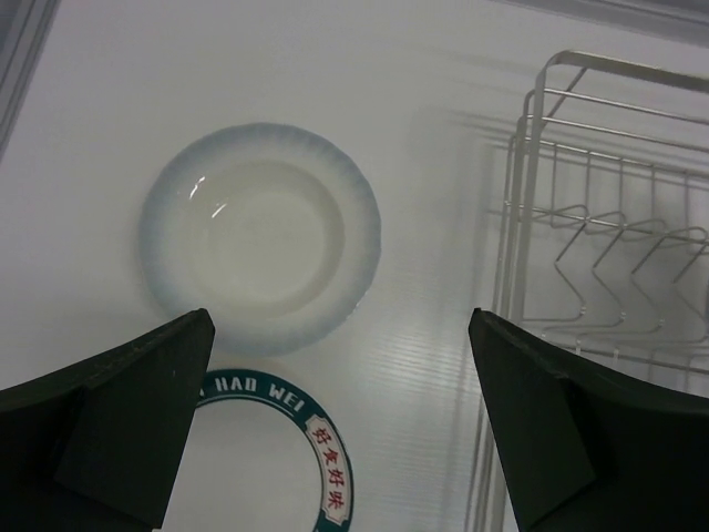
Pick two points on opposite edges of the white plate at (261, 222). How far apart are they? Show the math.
True size ≈ 18.2 cm
Opposite edges: (160, 176), (364, 294)
Apparent size = √((364 − 160)² + (294 − 176)²) = 236 px
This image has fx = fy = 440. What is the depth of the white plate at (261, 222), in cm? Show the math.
Distance from the camera = focal length × true size / apparent size = 440 × 18.2 / 236 = 33.9 cm
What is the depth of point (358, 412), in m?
0.33
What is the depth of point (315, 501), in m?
0.32
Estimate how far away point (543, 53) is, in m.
0.41
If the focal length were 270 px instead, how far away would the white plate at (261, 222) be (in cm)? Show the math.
Distance from the camera = focal length × true size / apparent size = 270 × 18.2 / 236 = 20.8 cm
